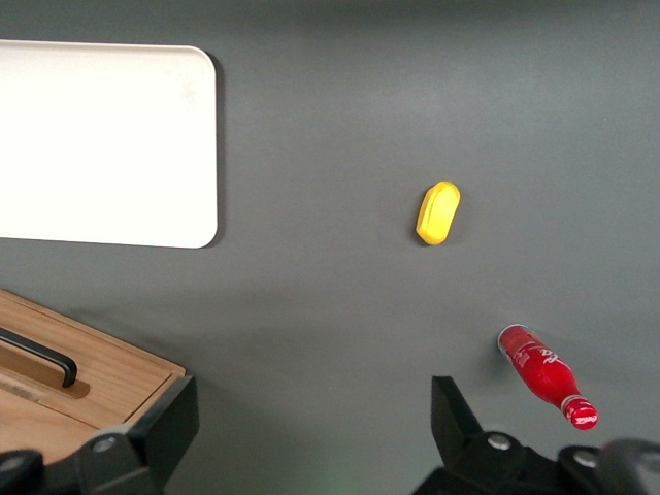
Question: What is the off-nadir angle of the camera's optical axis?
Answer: 11°

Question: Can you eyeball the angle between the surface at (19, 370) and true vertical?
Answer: 3°

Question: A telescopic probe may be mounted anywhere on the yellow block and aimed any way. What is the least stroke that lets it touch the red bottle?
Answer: 164mm

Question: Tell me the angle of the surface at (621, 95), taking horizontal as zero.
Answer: 0°

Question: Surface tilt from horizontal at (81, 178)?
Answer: 0°

